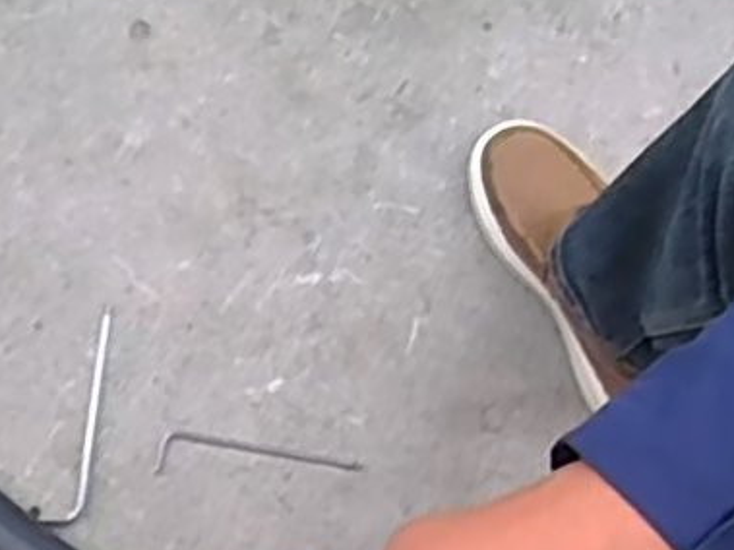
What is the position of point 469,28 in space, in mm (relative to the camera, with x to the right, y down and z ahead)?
(93, -223, 1026)

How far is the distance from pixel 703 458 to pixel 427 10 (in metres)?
0.76

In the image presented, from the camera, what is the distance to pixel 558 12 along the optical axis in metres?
1.02

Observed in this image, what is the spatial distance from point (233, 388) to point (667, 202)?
1.364 ft

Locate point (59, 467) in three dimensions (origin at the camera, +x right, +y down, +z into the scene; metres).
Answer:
(-0.233, 0.143, 0.912)

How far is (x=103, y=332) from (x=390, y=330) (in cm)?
22.9

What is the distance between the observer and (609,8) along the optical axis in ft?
3.36

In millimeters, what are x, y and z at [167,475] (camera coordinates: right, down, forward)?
(-151, 150, 915)

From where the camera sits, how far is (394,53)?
100.5 centimetres

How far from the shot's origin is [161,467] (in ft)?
3.01

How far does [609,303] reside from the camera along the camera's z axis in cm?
75.7

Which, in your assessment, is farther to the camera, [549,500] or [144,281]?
[144,281]

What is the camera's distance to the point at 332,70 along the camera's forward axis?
99.8 cm

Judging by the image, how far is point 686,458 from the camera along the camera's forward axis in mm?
336

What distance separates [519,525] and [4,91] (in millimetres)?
794

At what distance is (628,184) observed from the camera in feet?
2.17

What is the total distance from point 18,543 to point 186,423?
15.0 centimetres

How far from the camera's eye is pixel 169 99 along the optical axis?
3.286 ft

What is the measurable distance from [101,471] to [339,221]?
10.58 inches
